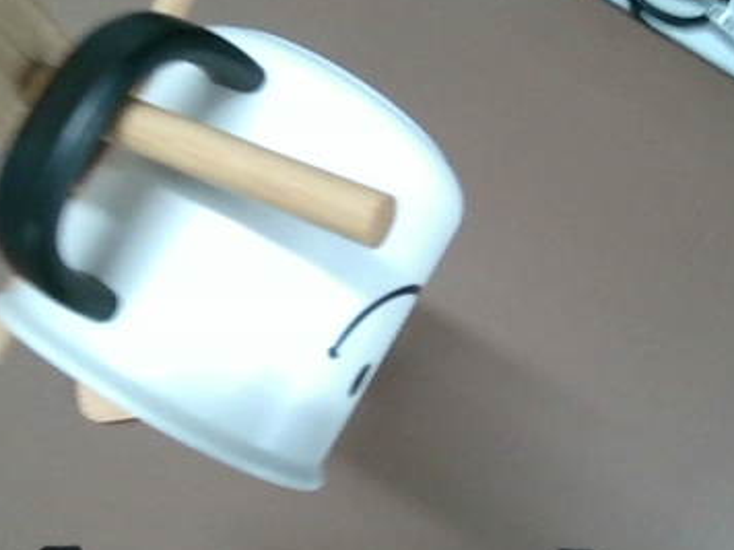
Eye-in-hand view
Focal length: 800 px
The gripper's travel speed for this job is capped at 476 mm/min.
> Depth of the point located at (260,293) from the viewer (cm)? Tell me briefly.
It's about 16.7 cm away.
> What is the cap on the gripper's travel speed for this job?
The travel speed is capped at 476 mm/min.
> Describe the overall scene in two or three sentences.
A smooth white object with curved edges, a thick black handle-like piece and a round wooden rod sits over a plain brownish surface. Thin black marks run along one end of the white piece, and more pale wood shows at the left. A bit of a light-coloured item with a dark cable is visible in the top right corner.
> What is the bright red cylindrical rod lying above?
The rod isn't red but a pale wood colour, and it lies above the white object.
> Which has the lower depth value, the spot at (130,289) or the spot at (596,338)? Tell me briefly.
The spot at (130,289), by the look of it.
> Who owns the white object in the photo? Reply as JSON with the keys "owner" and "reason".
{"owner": null, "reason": "The photo does not show who owns it, so I can't tell."}
